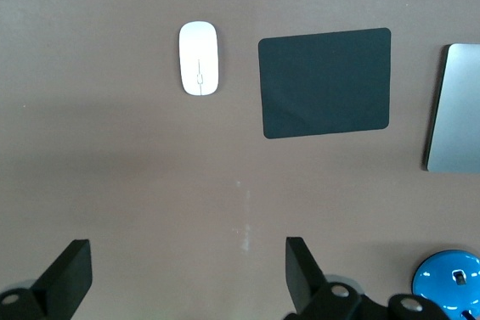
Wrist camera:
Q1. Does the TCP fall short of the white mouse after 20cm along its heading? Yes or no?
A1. Yes

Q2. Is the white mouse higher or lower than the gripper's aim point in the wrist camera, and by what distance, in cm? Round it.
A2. Up: 12cm

